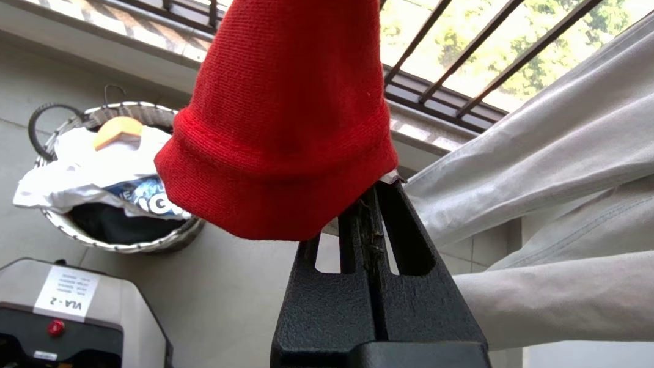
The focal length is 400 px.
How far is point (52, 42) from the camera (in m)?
1.151
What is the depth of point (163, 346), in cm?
82.8
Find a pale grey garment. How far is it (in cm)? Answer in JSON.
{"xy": [632, 296], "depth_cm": 34.9}
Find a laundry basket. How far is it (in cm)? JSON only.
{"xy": [156, 115], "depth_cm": 91.0}
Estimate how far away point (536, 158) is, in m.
0.507
